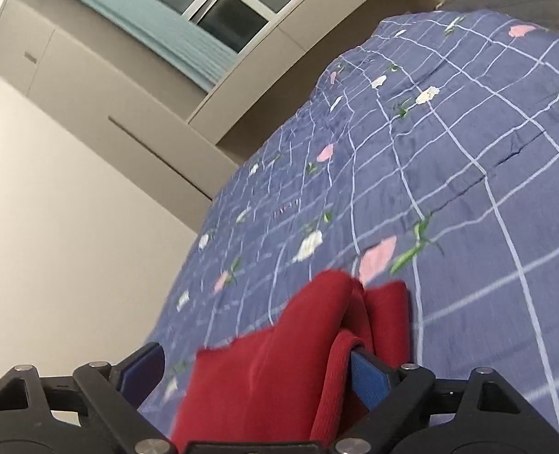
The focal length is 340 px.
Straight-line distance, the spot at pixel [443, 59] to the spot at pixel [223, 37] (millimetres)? 1951
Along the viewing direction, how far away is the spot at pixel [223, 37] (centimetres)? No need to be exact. 201
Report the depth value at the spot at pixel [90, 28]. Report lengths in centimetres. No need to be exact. 161
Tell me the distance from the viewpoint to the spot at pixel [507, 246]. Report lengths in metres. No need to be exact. 0.18
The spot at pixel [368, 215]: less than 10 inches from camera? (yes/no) no
